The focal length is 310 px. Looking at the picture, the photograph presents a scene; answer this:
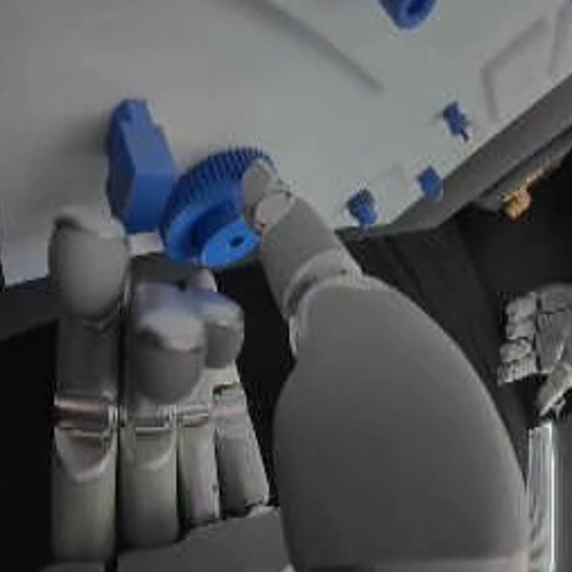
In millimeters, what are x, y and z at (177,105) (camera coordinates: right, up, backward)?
(-36, 50, -94)

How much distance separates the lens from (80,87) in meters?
0.067

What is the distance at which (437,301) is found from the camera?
57.60 inches

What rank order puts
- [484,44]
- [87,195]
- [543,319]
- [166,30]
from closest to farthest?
1. [166,30]
2. [87,195]
3. [484,44]
4. [543,319]

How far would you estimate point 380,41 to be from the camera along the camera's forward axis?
0.351ft

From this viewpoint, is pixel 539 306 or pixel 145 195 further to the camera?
pixel 539 306

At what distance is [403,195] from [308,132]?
0.718 feet

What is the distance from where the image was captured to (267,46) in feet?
0.299

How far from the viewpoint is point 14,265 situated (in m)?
0.096

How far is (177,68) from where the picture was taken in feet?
0.269

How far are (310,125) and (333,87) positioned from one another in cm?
2.1

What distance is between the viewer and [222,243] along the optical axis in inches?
5.71

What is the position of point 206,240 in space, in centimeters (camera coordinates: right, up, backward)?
(-3.6, 1.7, -13.8)

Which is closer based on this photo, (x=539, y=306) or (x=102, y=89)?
(x=102, y=89)

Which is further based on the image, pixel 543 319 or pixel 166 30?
pixel 543 319

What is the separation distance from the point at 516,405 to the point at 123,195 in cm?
296.2

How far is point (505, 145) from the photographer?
37.1 cm

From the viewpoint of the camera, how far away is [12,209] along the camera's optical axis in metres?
0.079

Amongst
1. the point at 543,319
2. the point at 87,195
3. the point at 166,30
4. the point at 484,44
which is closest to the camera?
the point at 166,30

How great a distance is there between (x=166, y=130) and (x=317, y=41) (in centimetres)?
5.9

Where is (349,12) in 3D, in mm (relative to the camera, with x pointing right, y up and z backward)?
(22, 75, -89)

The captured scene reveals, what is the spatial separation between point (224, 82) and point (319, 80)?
0.137ft
